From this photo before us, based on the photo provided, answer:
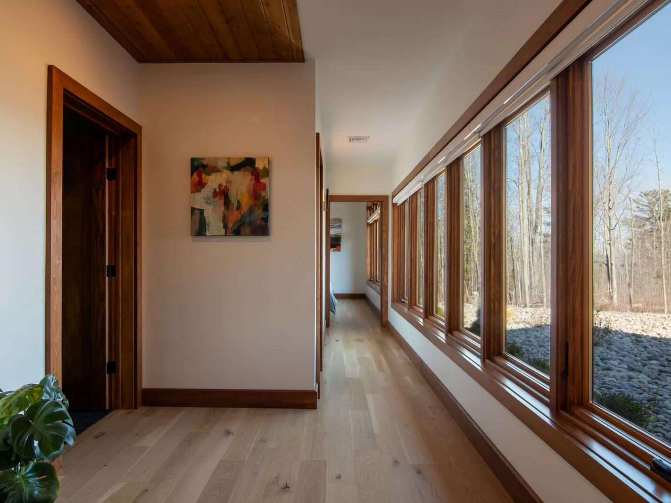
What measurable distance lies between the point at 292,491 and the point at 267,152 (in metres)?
2.24

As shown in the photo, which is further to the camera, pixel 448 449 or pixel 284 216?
pixel 284 216

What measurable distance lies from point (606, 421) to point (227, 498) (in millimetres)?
1669

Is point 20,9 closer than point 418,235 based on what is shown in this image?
Yes

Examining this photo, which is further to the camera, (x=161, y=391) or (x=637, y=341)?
(x=161, y=391)

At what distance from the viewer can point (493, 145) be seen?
232 cm

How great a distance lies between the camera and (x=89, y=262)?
280 centimetres

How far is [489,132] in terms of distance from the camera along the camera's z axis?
91.6 inches

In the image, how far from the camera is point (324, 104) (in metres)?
3.72

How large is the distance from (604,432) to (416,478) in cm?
99

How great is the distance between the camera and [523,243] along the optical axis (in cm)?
202

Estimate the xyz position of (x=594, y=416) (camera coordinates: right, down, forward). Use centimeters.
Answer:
(98, 62, 142)

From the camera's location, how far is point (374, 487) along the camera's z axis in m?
1.89

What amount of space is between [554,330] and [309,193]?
1.90 m

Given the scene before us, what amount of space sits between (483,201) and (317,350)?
1875 millimetres

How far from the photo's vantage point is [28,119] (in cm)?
178

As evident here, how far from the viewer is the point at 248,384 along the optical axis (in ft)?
9.42

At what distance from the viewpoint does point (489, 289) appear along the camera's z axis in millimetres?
2355

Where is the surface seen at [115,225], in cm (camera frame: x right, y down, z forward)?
(-167, -20, 279)

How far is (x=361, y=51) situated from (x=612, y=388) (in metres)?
2.52

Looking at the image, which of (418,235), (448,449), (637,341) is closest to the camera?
(637,341)

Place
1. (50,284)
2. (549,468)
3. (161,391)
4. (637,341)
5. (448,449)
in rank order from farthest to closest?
(161,391) > (448,449) > (50,284) > (549,468) > (637,341)

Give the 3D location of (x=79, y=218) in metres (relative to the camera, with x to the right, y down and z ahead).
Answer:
(-1.95, -0.26, 2.79)
